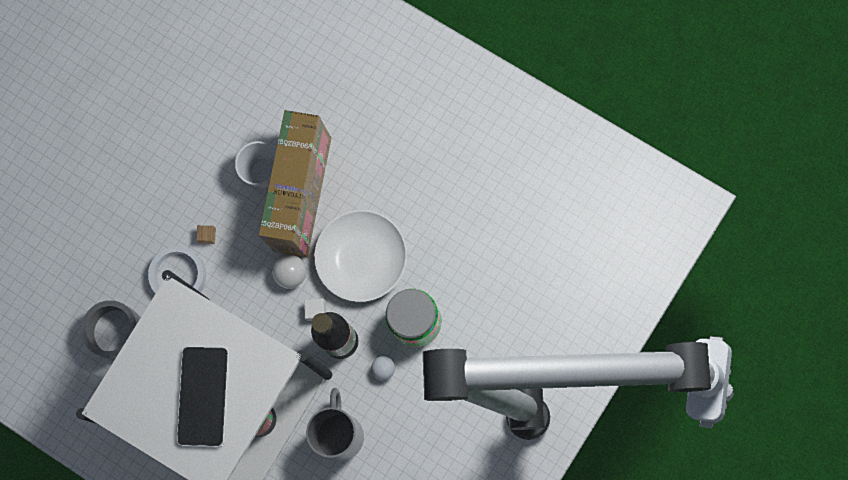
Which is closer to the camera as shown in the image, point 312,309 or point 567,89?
point 312,309

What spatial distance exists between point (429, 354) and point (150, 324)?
2.157 feet

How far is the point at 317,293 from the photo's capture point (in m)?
2.852

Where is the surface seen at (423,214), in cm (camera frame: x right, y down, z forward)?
(-0.1, -4.3, 286.2)

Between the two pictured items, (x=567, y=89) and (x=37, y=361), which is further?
(x=567, y=89)

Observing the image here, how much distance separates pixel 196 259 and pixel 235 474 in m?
0.368

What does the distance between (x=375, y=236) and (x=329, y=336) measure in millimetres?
264

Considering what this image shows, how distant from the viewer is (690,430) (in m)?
3.585

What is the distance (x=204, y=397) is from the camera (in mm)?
2547

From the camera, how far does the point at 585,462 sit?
359.1 centimetres

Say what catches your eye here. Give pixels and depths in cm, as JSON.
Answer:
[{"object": "phone", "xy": [203, 396], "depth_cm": 254.7}, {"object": "ball", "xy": [289, 271], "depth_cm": 280.6}]

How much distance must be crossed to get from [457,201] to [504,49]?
0.991 m

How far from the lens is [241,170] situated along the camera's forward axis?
2.845m

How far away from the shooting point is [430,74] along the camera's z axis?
9.535ft

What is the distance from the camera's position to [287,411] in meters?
2.806

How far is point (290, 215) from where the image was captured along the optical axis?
2.723m

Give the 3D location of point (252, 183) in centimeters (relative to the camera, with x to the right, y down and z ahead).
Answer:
(-28.7, -9.4, 281.9)
